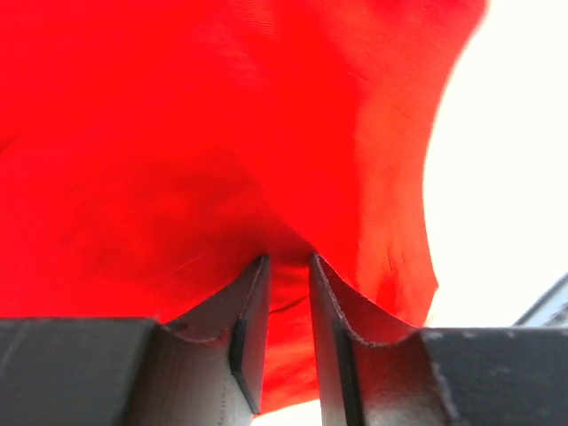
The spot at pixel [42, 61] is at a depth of ninety-five millimetres.
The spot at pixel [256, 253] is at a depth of one hundred forty-five millimetres.
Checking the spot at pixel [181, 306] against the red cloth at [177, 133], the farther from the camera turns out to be the spot at pixel [181, 306].
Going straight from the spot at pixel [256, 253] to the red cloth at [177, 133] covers fifty-seven millimetres.
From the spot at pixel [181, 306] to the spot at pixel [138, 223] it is forty millimetres.
